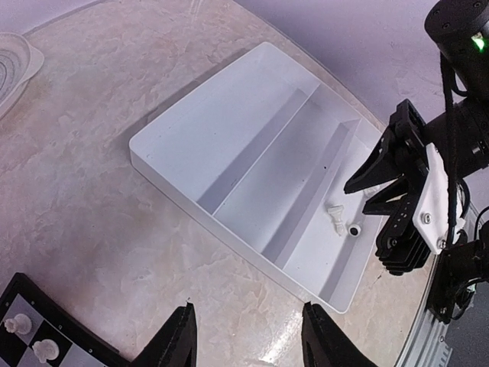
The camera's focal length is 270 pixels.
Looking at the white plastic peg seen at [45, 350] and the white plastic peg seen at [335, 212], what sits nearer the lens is the white plastic peg seen at [45, 350].
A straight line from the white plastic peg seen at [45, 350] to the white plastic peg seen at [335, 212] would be 33.4 centimetres long.
